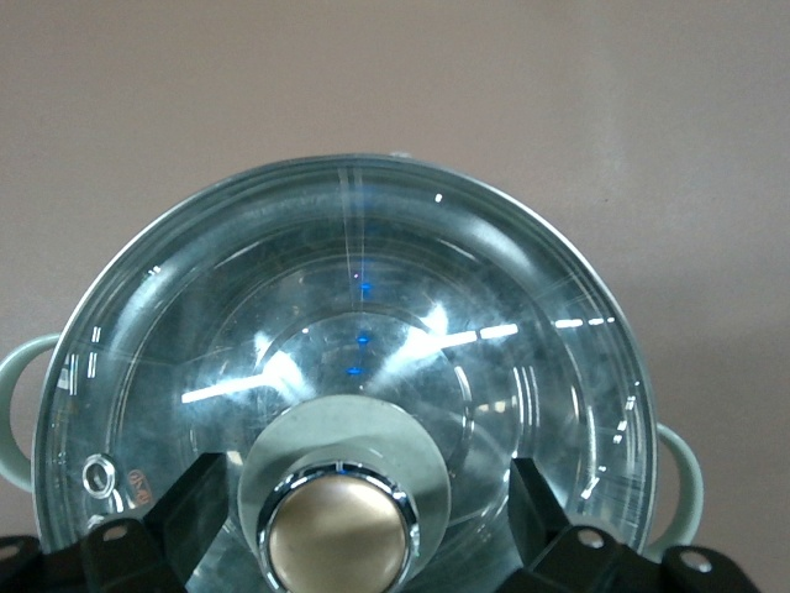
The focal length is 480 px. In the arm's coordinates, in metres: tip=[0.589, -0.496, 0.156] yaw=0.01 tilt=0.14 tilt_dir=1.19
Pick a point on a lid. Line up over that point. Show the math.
Lid: at (388, 278)
Where the gripper would land: (368, 482)
Gap right in the image ≈ 0.009 m
Gap up in the image ≈ 0.074 m
Image right, in the arm's axes = (cos(yaw), sin(yaw)) = (cos(0.01), sin(0.01)) = (1.000, 0.010)
Image up, in the arm's axes = (-sin(yaw), cos(yaw)) = (-0.010, 1.000)
Move = gap right × image right + gap up × image up = 0.009 × (1.000, 0.010) + 0.074 × (-0.010, 1.000) = (0.008, 0.074) m
Goal = tip + move = (0.589, -0.496) + (0.008, 0.074) = (0.597, -0.422) m
Length of the move = √(0.008² + 0.074²) = 0.074 m
Lined up already (within 0.02 m)? 0.074 ≥ 0.02, so no
